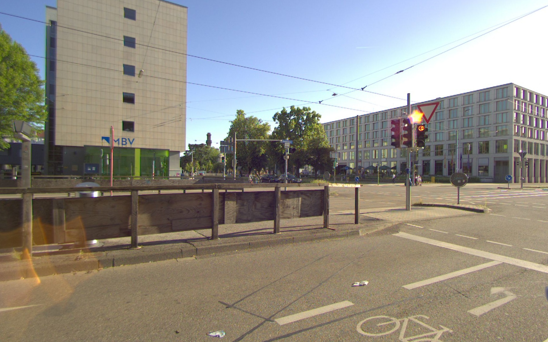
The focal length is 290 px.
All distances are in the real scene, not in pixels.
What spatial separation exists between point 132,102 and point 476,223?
122ft

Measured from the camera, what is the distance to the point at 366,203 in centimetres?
1361

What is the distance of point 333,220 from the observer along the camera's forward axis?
8.22m

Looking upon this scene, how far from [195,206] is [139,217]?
0.98m

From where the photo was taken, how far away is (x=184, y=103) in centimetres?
3920

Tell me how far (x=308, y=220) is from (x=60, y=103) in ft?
117

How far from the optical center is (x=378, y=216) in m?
9.37

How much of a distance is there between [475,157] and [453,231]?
83.5 m

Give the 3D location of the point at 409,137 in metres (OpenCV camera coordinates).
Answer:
(5.02, -1.18, 10.83)

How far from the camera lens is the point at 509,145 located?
228 feet

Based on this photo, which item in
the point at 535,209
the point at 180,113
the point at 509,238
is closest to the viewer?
the point at 509,238

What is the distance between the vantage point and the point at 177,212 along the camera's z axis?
543cm

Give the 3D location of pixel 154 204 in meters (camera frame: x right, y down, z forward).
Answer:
(-2.14, 0.58, 5.27)

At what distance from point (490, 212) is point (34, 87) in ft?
118

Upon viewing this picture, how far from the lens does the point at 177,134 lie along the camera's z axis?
1528 inches

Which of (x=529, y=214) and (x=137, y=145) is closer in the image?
(x=529, y=214)

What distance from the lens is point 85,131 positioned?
3366 centimetres

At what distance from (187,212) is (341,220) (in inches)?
178

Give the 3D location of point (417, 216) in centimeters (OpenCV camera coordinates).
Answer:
(468, 142, 955)

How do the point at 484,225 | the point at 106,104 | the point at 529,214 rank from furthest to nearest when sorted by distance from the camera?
the point at 106,104
the point at 529,214
the point at 484,225

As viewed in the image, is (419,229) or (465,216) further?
(465,216)

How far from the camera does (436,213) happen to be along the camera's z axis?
10174 mm

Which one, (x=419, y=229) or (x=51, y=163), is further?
(x=51, y=163)
